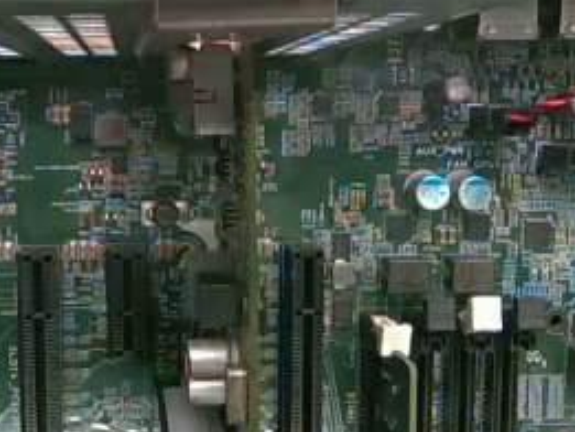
Work out how far the surface at [342, 318] is from the camera's viewpoint. Measure in inches. -> Around 8.4 inches
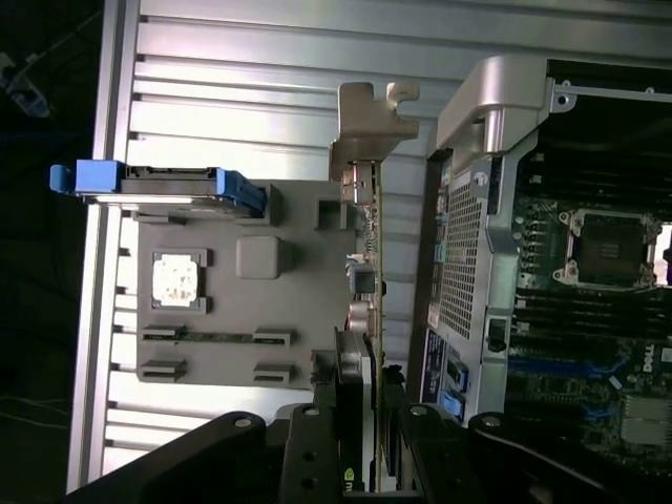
Work out how far the metal bracket at [373, 125] is from the camera's viewpoint. Measure in inches. -> Around 4.9 inches
